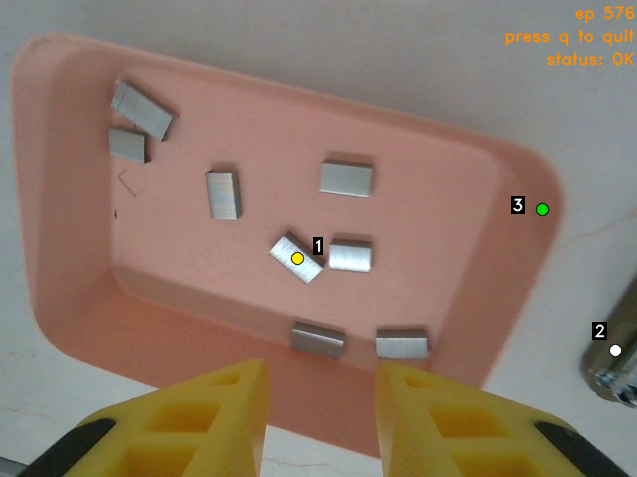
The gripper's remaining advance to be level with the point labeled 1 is 81 mm.
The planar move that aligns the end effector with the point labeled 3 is 67 mm to the right and 27 mm up.
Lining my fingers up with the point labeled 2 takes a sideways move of 121 mm to the right.
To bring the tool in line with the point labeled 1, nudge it left.
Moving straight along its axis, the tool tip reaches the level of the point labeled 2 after 54 mm.
